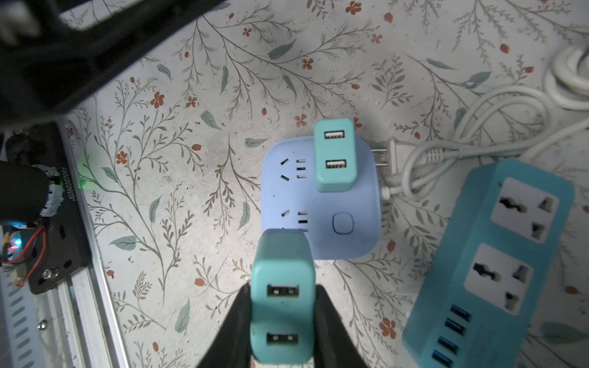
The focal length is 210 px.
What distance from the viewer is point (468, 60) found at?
20.0cm

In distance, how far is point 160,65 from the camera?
262mm

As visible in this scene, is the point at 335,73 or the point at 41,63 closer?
the point at 41,63

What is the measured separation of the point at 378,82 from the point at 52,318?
1.383ft

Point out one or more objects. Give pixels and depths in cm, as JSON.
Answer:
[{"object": "pale-blue rounded socket block", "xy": [350, 235], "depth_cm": 16.2}, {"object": "teal plastic charger plug", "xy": [280, 254], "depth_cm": 8.2}]

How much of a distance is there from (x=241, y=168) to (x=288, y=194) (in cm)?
6.9

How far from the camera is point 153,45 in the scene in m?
0.065

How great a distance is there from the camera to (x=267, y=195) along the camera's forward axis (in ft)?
0.587

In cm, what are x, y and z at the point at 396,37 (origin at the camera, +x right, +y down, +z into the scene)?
(11.8, -13.9, 21.6)

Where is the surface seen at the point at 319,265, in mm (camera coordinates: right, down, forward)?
(33, 74, 190)

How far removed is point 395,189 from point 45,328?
38.7 centimetres

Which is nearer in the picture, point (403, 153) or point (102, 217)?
point (403, 153)

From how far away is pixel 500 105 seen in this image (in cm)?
18.4

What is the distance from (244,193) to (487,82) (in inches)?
9.99

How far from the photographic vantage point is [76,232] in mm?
231

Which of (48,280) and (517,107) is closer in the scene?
(517,107)

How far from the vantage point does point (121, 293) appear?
21.7cm

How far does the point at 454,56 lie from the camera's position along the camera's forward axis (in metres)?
0.203
